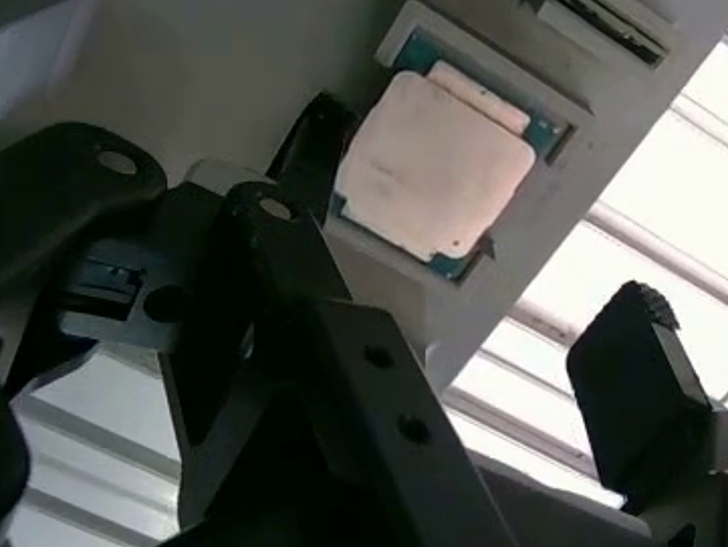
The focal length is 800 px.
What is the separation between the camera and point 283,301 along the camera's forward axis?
0.317 feet

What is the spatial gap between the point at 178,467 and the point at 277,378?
0.688 ft

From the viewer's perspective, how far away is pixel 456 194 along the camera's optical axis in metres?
0.21

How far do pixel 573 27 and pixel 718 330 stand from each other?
0.12 m

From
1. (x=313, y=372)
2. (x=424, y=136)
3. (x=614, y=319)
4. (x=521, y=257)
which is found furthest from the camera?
(x=521, y=257)

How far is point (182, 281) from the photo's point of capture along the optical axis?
110mm

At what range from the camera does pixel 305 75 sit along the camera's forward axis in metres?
0.21

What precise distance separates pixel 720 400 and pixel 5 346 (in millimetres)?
234

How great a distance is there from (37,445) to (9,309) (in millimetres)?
223

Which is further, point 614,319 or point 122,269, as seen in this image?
point 614,319

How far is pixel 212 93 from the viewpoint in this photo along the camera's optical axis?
0.22m

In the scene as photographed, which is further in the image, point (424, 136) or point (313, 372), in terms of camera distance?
point (424, 136)

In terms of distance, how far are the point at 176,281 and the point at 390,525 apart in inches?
2.06

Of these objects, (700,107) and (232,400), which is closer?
(232,400)

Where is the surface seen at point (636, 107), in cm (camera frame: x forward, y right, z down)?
(21.0, 7.3, -4.5)

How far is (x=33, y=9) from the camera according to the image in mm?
185

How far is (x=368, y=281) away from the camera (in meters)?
0.24

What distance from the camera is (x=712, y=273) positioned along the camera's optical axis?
239mm

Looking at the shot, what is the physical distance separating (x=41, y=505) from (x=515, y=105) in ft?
0.74

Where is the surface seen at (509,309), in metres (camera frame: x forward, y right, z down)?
(0.242, 0.045, 0.011)

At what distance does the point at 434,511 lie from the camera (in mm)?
71

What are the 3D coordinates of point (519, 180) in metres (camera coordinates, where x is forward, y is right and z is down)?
(0.206, 0.041, -0.024)

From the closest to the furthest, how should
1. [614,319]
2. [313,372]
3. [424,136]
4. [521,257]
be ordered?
[313,372] < [614,319] < [424,136] < [521,257]
